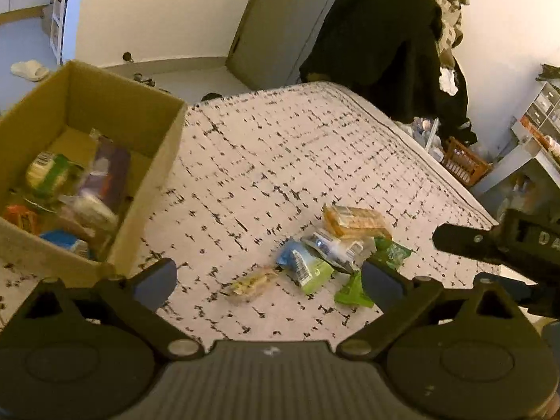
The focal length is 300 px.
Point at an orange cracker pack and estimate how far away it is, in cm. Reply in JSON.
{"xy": [355, 221], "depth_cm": 32.4}
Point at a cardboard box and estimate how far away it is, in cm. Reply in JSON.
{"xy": [142, 112], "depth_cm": 29.2}
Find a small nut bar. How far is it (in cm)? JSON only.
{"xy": [252, 283], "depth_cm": 26.2}
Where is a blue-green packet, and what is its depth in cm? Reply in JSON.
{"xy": [305, 269], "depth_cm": 28.9}
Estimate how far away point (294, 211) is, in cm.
36.9
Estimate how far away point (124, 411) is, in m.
0.037
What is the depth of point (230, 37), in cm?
152.7
